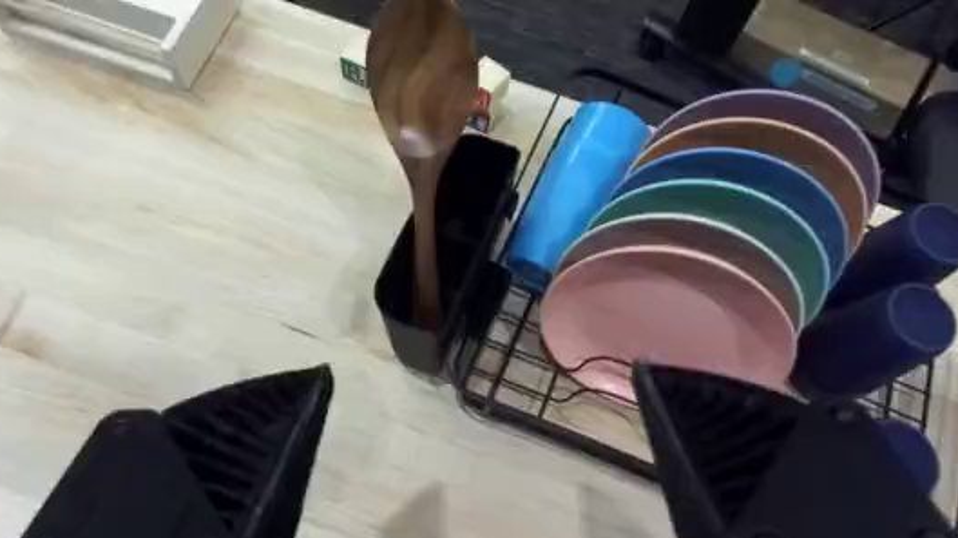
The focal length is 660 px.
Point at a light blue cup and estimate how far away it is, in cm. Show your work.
Pixel: (603, 138)
Opposite edges: (515, 276), (624, 107)
Span in the image = sqrt((624 - 515)^2 + (276 - 107)^2) = 201 px
Physical span: about 16.2 cm
Distance from the camera = focal length * physical span / span in the image = 660 * 16.2 / 201 = 53.2 cm
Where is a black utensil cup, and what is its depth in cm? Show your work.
Pixel: (475, 189)
Opposite edges: (402, 363), (509, 148)
Span in the image = sqrt((509 - 402)^2 + (363 - 148)^2) = 240 px
Physical span: about 17.4 cm
Distance from the camera = focal length * physical span / span in the image = 660 * 17.4 / 240 = 47.8 cm
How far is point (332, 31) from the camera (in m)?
0.652
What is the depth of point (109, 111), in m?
0.593
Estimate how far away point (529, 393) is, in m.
0.538
